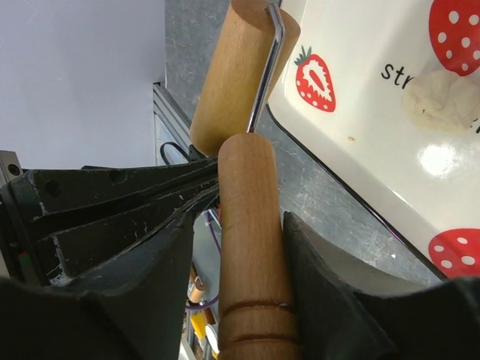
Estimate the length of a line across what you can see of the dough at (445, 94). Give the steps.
Actual size ≈ 3.5 cm
Edge pixels: (439, 129), (450, 72)
Apparent size = √((450 − 439)² + (129 − 72)²) = 58 px
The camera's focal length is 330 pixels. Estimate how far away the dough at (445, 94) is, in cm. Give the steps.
Distance = focal length × actual size ÷ apparent size = 330 × 3.5 ÷ 58 = 19.9 cm
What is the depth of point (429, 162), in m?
0.238
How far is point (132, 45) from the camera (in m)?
0.656
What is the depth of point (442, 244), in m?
0.244
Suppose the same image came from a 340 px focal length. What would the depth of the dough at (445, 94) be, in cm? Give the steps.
Distance = focal length × actual size ÷ apparent size = 340 × 3.5 ÷ 58 = 20.5 cm
